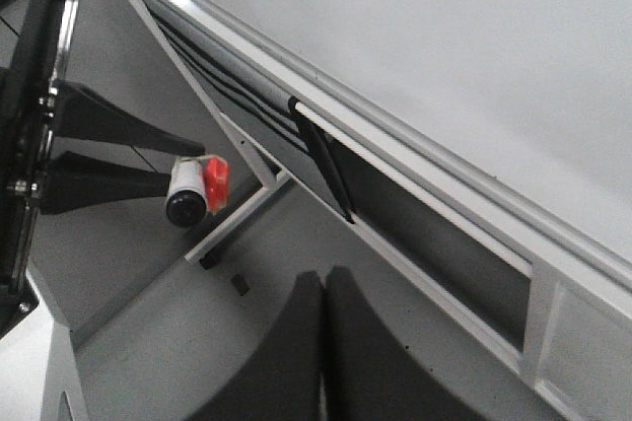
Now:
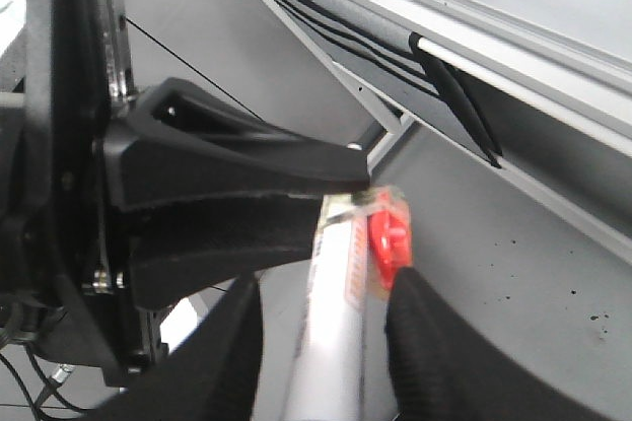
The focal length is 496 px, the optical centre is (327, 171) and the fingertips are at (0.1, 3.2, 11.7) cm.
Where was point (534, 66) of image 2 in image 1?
[385, 141]
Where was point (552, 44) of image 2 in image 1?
[398, 127]
